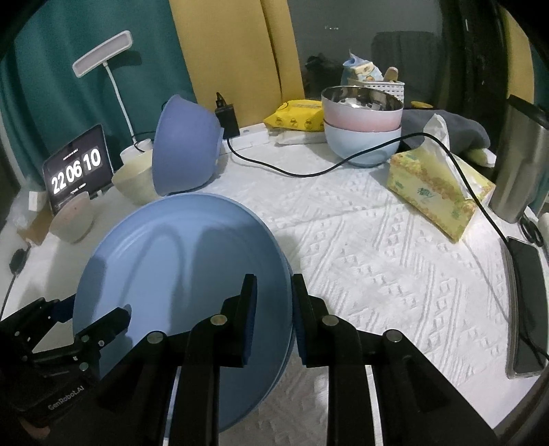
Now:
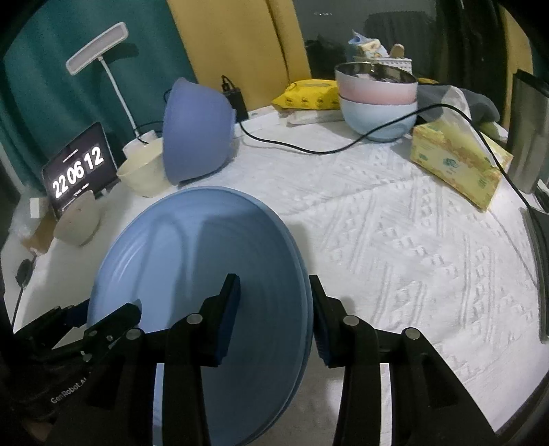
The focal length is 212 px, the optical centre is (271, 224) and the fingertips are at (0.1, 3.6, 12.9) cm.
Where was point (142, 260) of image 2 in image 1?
[133, 265]
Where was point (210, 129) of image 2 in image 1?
[198, 146]
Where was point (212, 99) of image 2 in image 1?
[201, 117]
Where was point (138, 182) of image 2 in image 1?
[131, 189]
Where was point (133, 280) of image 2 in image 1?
[122, 285]
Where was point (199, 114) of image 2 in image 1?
[188, 132]
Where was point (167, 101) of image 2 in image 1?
[160, 116]
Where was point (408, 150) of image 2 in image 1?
[386, 177]
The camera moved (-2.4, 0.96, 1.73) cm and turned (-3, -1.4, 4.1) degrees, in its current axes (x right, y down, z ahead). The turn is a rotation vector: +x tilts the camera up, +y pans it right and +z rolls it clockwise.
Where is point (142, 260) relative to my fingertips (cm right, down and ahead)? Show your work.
Same point in image 1: (133, 265)
Lens distortion: too large to triangulate
Estimated depth ≈ 16.3 cm
Right of the camera ≈ -11.6 cm
Down from the camera ≈ 3.3 cm
From the fingertips = (right, down, depth) − fingertips = (-11.6, 3.3, 16.3) − (0.1, 3.6, 12.9) = (-11.7, -0.3, 3.4) cm
Between the fingers? no
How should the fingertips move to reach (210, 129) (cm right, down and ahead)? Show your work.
Same point in image 1: (198, 146)
Lens distortion: too large to triangulate
Estimated depth ≈ 23.3 cm
Right of the camera ≈ -7.5 cm
Down from the camera ≈ -11.5 cm
From the fingertips = (right, down, depth) − fingertips = (-7.5, -11.5, 23.3) − (0.1, 3.6, 12.9) = (-7.6, -15.1, 10.4) cm
Between the fingers? no
